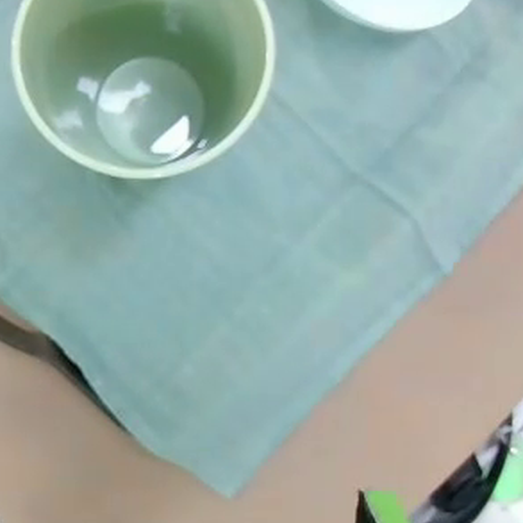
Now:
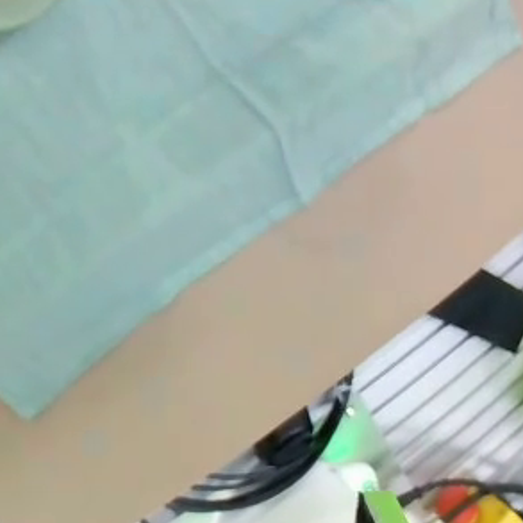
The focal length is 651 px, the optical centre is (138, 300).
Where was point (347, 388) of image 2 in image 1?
[508, 429]
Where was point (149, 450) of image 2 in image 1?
[338, 511]
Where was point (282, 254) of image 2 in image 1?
[434, 321]
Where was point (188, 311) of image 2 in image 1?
[360, 384]
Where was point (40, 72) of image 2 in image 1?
[204, 197]
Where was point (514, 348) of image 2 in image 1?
out of view
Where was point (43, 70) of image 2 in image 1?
[207, 195]
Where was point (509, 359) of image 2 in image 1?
out of view
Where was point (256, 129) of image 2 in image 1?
[396, 217]
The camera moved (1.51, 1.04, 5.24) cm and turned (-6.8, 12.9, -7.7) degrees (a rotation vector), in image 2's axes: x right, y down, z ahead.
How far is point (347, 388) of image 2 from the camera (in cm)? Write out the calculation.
In image 1: (508, 429)
Lens distortion: too large to triangulate
Estimated depth ~ 52.5 cm
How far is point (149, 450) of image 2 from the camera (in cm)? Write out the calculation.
In image 1: (338, 511)
Lens distortion: too large to triangulate
Estimated depth ~ 37.8 cm
